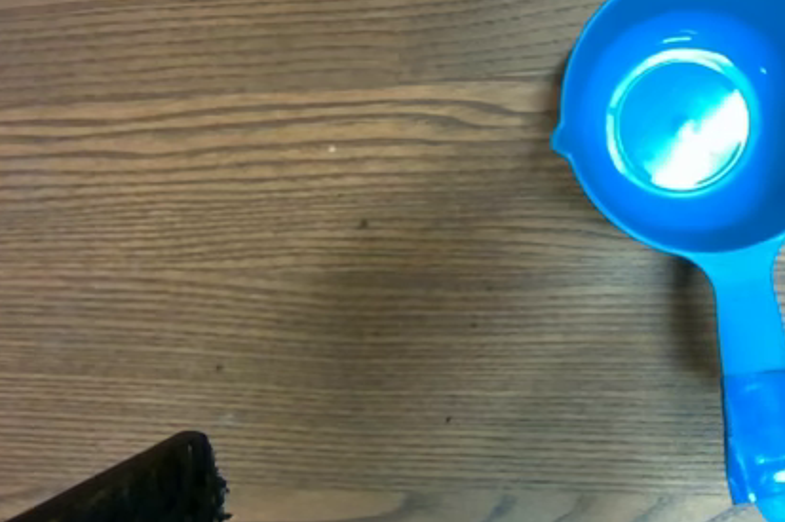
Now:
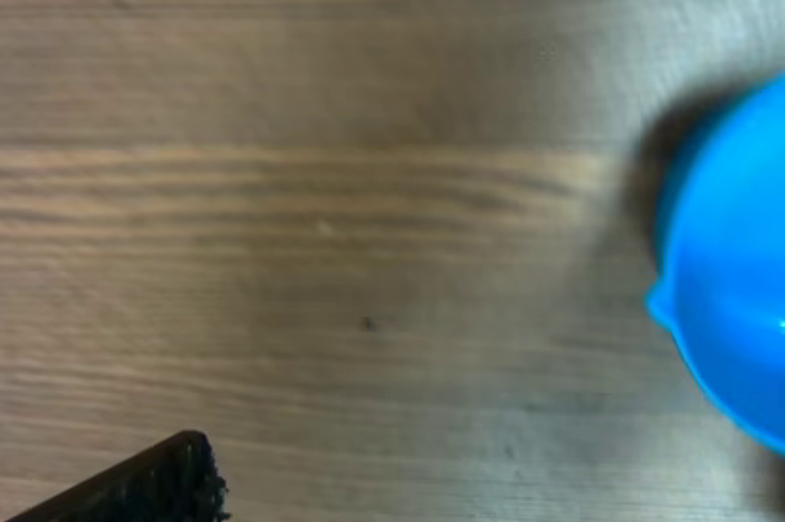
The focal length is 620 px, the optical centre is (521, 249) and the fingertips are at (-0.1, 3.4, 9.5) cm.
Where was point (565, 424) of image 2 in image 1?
[517, 299]
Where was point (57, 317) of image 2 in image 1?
[127, 234]
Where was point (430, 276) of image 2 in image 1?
[410, 182]
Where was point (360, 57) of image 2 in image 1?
[360, 25]
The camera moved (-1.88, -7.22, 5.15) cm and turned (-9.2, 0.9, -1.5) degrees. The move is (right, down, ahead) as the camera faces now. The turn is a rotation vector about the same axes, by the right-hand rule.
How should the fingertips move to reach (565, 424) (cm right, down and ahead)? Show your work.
In image 1: (517, 299)
Lens distortion: small
With the camera's turn undone = (517, 299) rotated by (9.2, -0.9, 1.5) degrees = (507, 199)
Disparity in y = 199 − 424 = -225 px
Pixels from centre = 199 − 249 = -50 px
Depth = (focal length × move down − pixels from centre × move ahead) / disparity = (620 × (-7.22) − (-50) × 5.15) / (-225) = (-4476.4 − (-257.5)) / (-225) = -4218.9 / (-225) = 18.8 cm
Right of the camera = (x − centre x) × depth / focal length = (565 − 521) × 18.8 / 620 = 1.3 cm
Down from the camera = (y − centre y) × depth / focal length = (424 − 249) × 18.8 / 620 = 5.3 cm
From the fingertips = (right, down, depth) − fingertips = (1.3, 5.3, 18.8) − (-0.1, 3.4, 9.5) = (1.4, 1.9, 9.3) cm
Would the fingertips close on that exact spot? no
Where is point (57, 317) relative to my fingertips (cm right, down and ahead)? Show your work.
In image 1: (127, 234)
Lens distortion: small
With the camera's turn undone = (127, 234) rotated by (9.2, -0.9, 1.5) degrees = (108, 122)
Disparity in y = 122 − 317 = -195 px
Pixels from centre = 122 − 249 = -127 px
Depth = (focal length × move down − pixels from centre × move ahead) / disparity = (620 × (-7.22) − (-127) × 5.15) / (-195) = (-4476.4 − (-654.05)) / (-195) = -3822.35 / (-195) = 19.6 cm
Right of the camera = (x − centre x) × depth / focal length = (57 − 521) × 19.6 / 620 = -14.7 cm
Down from the camera = (y − centre y) × depth / focal length = (317 − 249) × 19.6 / 620 = 2.1 cm
From the fingertips = (right, down, depth) − fingertips = (-14.7, 2.1, 19.6) − (-0.1, 3.4, 9.5) = (-14.6, -1.3, 10.1) cm
Would the fingertips close on that exact spot? no
